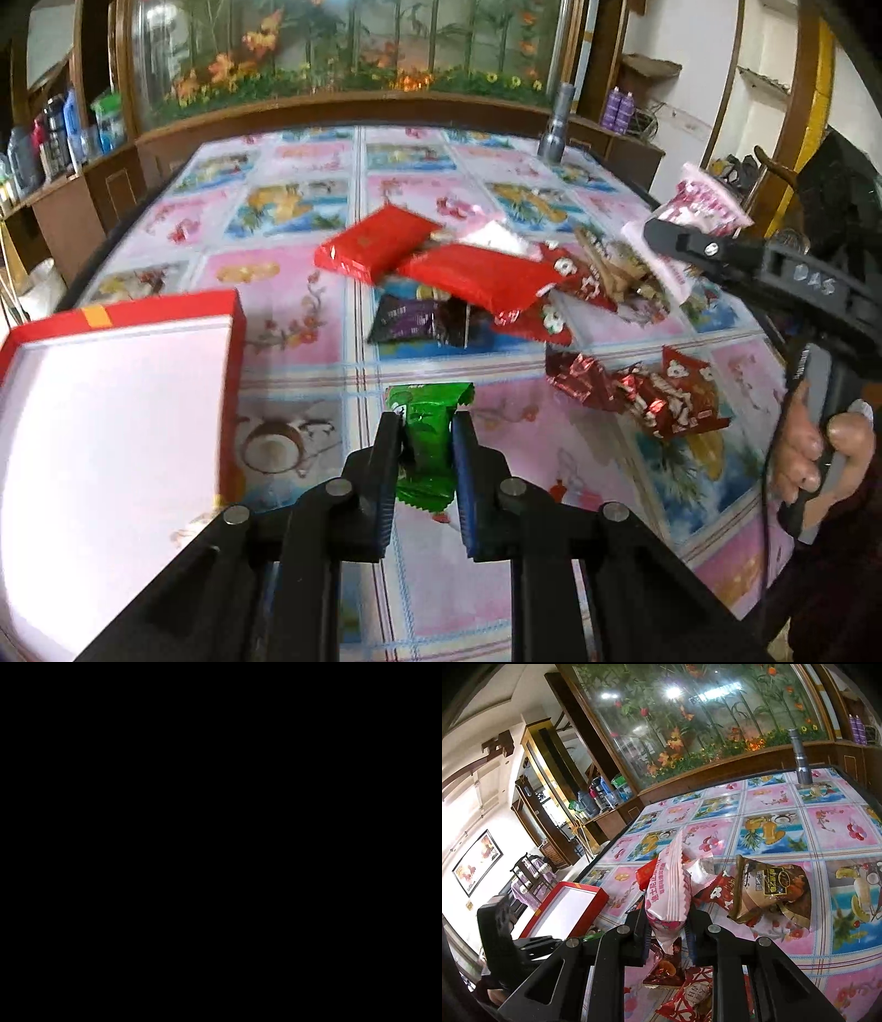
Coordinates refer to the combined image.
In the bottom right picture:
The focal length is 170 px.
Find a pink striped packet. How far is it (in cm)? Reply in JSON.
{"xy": [670, 884], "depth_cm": 9.4}
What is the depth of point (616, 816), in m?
1.601
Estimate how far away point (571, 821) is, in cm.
213.7
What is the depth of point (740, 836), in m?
0.285
